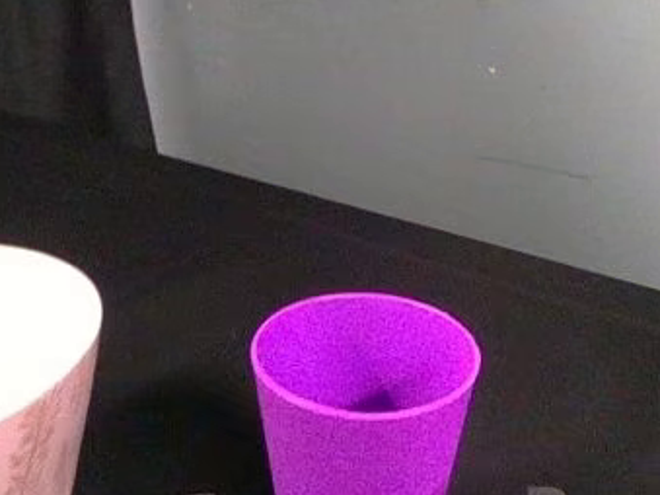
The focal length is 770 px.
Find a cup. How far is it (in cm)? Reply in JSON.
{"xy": [365, 375], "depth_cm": 25.7}
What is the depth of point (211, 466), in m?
0.305
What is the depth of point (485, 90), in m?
0.763
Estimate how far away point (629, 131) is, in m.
0.697
